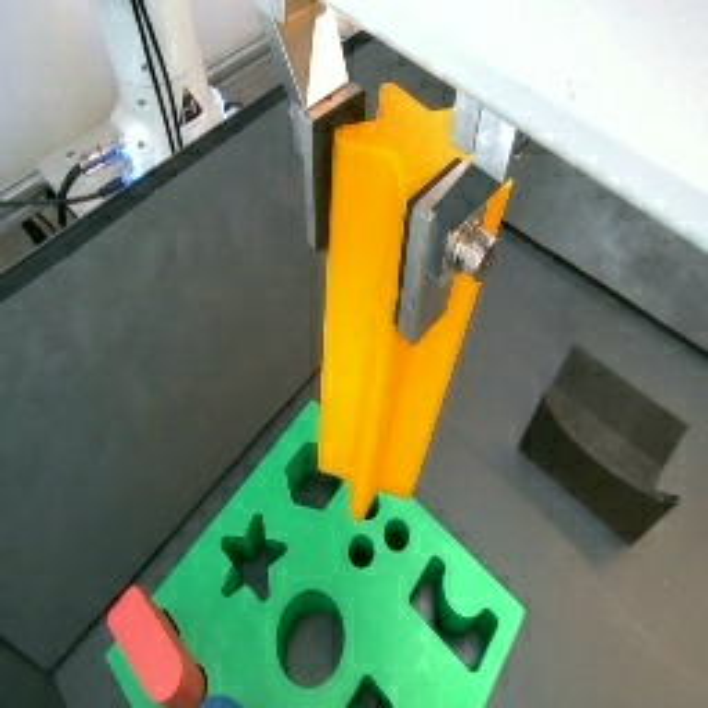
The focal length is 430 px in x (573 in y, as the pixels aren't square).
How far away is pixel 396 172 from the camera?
0.127 m

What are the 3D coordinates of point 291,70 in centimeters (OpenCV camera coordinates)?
(-1.5, -6.0, 12.1)

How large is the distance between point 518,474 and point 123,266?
0.412 m

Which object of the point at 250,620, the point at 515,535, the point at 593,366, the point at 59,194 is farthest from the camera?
the point at 59,194

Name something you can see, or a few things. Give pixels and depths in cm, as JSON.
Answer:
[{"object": "board", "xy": [347, 595], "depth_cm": 34.3}]

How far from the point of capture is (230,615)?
33.8 centimetres

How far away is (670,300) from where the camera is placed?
0.512 meters

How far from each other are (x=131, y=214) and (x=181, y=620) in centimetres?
26.8

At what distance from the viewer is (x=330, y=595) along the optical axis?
1.126 ft

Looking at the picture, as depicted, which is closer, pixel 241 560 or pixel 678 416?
pixel 241 560

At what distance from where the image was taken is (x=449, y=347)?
0.560 ft

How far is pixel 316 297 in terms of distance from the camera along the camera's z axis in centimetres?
49.8

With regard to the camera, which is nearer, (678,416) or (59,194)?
(678,416)

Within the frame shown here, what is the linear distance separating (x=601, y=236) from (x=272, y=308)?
42.0 cm

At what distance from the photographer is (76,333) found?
37.1cm

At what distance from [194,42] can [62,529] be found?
45.3cm

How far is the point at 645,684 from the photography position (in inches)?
13.92

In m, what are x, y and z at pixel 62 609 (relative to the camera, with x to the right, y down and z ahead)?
(-0.242, 0.162, 0.367)
